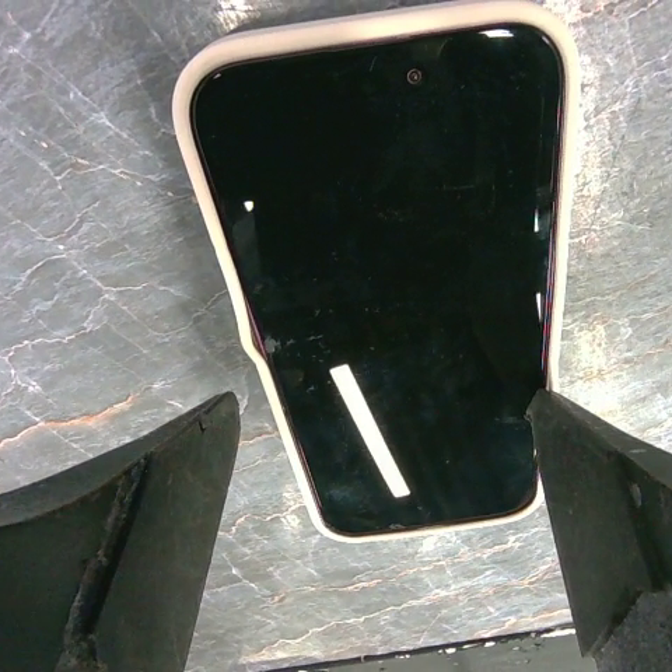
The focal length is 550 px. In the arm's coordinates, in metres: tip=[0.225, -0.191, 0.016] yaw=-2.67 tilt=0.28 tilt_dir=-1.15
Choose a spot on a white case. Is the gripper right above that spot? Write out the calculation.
White case: pixel (378, 27)
Going straight down, the gripper lands at: (385, 404)
Error right in the image ≈ 0.000 m
Error up in the image ≈ 0.091 m
Image right, in the arm's axes = (cos(yaw), sin(yaw)) = (cos(-2.67), sin(-2.67)) = (-0.891, -0.454)
Image up, in the arm's axes = (-sin(yaw), cos(yaw)) = (0.454, -0.891)
Move = error right * image right + error up * image up = 0.000 * (-0.891, -0.454) + 0.091 * (0.454, -0.891) = (0.041, -0.081) m
Target = tip + move = (0.225, -0.191) + (0.041, -0.081) = (0.266, -0.272) m
Length of the move = sqrt(0.041^2 + (-0.081)^2) = 0.091 m
Lined up (within 0.02 m)? 0.091 >= 0.02, so no
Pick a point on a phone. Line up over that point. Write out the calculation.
Phone: pixel (378, 164)
Going straight down, the gripper lands at: (385, 404)
Error right in the image ≈ 0.000 m
Error up in the image ≈ 0.065 m
Image right, in the arm's axes = (cos(yaw), sin(yaw)) = (cos(-2.67), sin(-2.67)) = (-0.891, -0.454)
Image up, in the arm's axes = (-sin(yaw), cos(yaw)) = (0.454, -0.891)
Move = error right * image right + error up * image up = 0.000 * (-0.891, -0.454) + 0.065 * (0.454, -0.891) = (0.030, -0.058) m
Target = tip + move = (0.225, -0.191) + (0.030, -0.058) = (0.255, -0.249) m
Length of the move = sqrt(0.030^2 + (-0.058)^2) = 0.065 m
Already lined up (within 0.02 m)? 0.065 >= 0.02, so no
